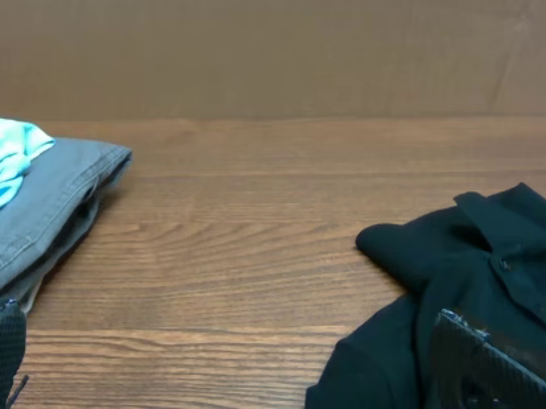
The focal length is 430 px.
<question>What's the along-axis gap between the gripper tips and the grey garment at pixel (13, 246) in metres?</question>
<answer>0.167 meters.</answer>
<question>What's the along-axis gap between the gripper tips and the cloth at pixel (497, 259) in metres?</question>
<answer>0.188 meters.</answer>
<question>Should the end effector go left or right so it's aligned with the cloth at pixel (497, 259)?</question>
<answer>Right.</answer>
